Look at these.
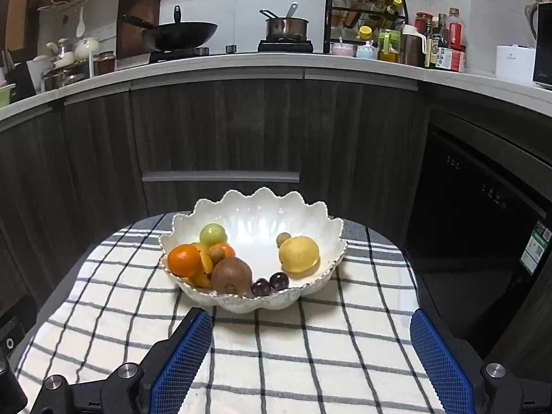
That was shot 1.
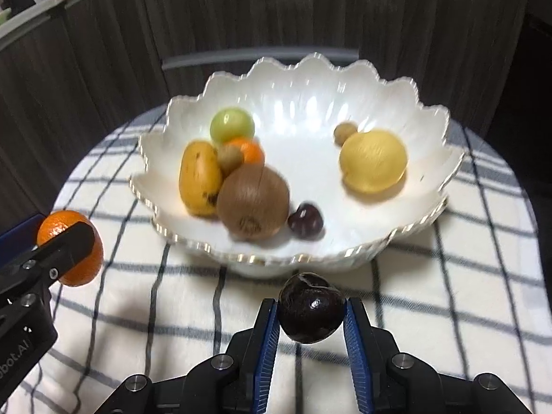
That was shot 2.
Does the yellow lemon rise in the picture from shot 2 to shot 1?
No

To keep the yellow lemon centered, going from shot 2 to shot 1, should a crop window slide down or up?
Down

